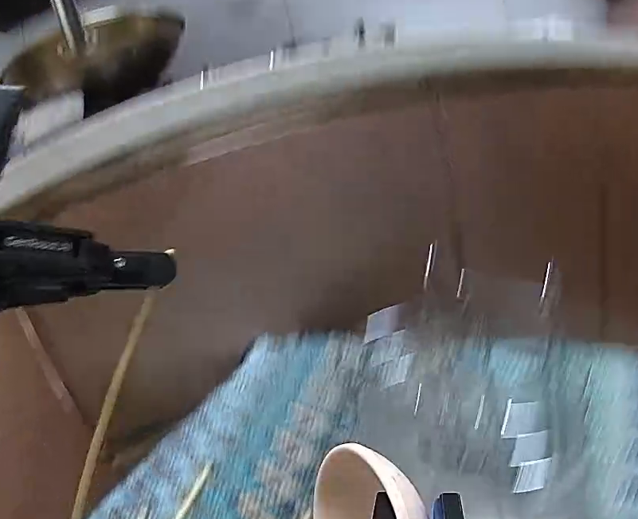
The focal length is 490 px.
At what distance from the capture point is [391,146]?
618 millimetres

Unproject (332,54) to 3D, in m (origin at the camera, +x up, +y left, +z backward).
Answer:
(0.250, -0.006, -0.561)

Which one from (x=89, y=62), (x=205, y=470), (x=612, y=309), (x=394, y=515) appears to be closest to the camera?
(x=394, y=515)

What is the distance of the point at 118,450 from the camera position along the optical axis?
604 millimetres

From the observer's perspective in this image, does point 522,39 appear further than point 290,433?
Yes

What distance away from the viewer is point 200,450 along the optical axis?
0.460 meters

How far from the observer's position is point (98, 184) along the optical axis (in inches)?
20.84

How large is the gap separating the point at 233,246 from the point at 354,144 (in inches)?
7.51

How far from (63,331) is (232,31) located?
2.583 ft

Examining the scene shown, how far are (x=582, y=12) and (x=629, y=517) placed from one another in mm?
1494

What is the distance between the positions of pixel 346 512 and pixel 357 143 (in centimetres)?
52.5

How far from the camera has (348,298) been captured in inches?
25.70

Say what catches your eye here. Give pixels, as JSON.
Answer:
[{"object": "pale ceramic soup spoon", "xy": [366, 485]}, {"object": "clear glass container", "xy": [486, 429]}]

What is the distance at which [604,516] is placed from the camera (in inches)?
9.86

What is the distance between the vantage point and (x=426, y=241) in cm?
66.5

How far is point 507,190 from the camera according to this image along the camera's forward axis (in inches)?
26.80

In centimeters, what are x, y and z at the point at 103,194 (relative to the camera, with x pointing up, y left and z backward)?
(8.7, 25.0, -53.3)

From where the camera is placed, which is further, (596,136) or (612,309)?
(612,309)
